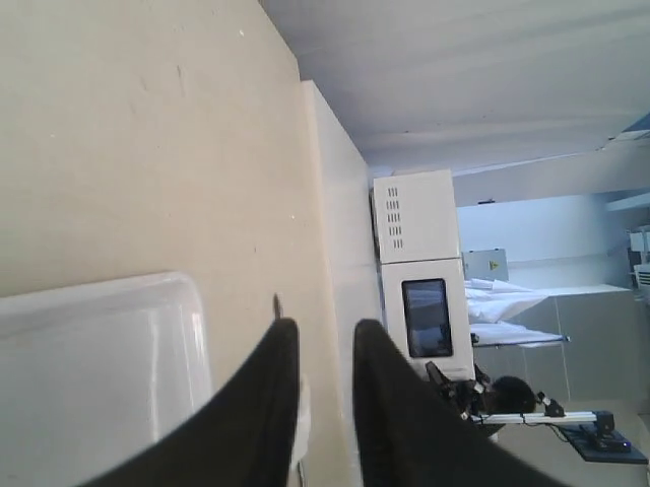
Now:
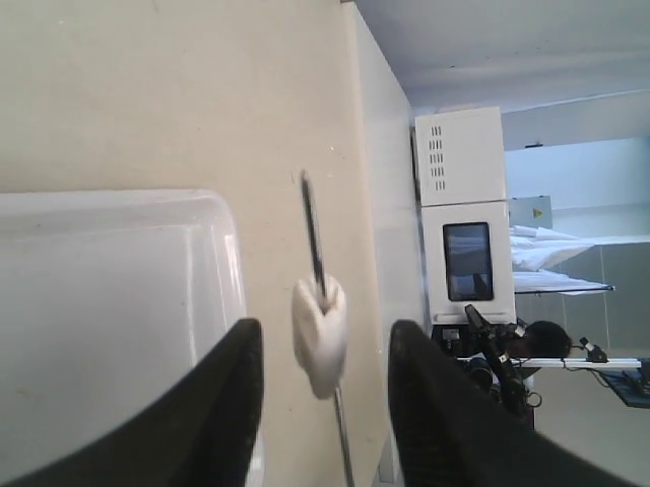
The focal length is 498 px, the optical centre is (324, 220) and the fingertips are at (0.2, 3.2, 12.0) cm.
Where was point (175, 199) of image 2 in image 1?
[147, 284]
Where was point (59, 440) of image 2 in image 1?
out of view
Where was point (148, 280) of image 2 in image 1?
[121, 363]
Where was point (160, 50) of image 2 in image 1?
[137, 146]
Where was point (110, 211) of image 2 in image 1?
[90, 302]
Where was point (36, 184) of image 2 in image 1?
[28, 285]
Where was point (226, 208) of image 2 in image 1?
[194, 287]
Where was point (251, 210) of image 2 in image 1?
[216, 285]
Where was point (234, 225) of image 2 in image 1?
[200, 302]
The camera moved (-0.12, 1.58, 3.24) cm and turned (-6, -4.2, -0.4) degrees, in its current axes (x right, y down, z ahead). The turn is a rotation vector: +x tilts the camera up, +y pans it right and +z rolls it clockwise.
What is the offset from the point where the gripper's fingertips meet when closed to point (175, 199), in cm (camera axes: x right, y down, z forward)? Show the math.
Match in image 1: (147, 284)
Lens distortion: small
With the camera's turn undone = (147, 284) rotated by (6, 4.2, 0.4) degrees = (188, 230)
Shift in y = 230 - 199 = 31 px
Pixels from centre = 230 - 220 = 10 px
Depth = (focal length * move down - pixels from centre * move ahead) / shift = (498 * 1.58 - 10 * 3.24) / 31 = (786.84 - 32.4) / 31 = 754.44 / 31 = 24.3 cm
Right of the camera = (x - centre x) * depth / focal length = (175 - 324) * 24.3 / 498 = -7.3 cm
Down from the camera = (y - centre y) * depth / focal length = (199 - 220) * 24.3 / 498 = -1.0 cm
From the fingertips = (right, down, depth) - fingertips = (-7.3, -1.0, 24.3) - (0.2, 3.2, 12.0) = (-7.5, -4.2, 12.3) cm
Between the fingers? no
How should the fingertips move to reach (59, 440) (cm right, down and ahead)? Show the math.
Match in image 1: out of view, so can't triangulate
Depth by eye: about 17.8 cm
Right of the camera: about -9.3 cm
Down from the camera: about 7.8 cm
From the fingertips = (right, down, depth) - fingertips = (-9.3, 7.8, 17.8) - (0.2, 3.2, 12.0) = (-9.5, 4.6, 5.8) cm
Between the fingers? no
